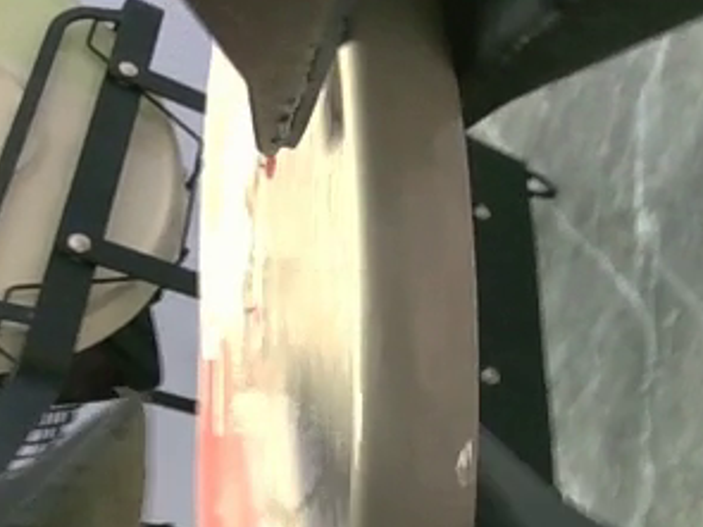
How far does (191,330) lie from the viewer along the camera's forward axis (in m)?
0.68

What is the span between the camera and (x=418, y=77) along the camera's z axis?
9.8 cm

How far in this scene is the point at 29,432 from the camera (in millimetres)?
340

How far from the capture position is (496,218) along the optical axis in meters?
0.47

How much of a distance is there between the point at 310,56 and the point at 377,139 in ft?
0.04

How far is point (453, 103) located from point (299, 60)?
0.02 m

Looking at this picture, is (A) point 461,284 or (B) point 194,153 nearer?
(A) point 461,284

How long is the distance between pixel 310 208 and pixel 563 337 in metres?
0.37

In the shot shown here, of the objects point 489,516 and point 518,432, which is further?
point 518,432

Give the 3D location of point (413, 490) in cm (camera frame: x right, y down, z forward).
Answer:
(0.6, 2.2, 9.0)

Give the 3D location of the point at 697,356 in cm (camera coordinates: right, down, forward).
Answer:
(14.0, 3.8, 38.1)

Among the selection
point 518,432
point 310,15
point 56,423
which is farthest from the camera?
point 518,432

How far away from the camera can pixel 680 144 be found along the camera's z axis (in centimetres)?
43.7

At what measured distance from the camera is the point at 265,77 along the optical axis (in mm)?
104

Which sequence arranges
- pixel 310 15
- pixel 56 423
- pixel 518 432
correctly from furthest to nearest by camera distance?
pixel 518 432 > pixel 56 423 > pixel 310 15

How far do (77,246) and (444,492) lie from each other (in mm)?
273

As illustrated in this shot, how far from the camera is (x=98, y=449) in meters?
0.12

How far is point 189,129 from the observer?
16.79 inches

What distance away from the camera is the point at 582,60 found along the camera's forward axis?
0.10 m

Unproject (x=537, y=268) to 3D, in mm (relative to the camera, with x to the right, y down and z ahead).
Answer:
(92, 3, 467)

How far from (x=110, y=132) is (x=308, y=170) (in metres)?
0.28

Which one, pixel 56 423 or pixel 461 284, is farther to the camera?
pixel 56 423
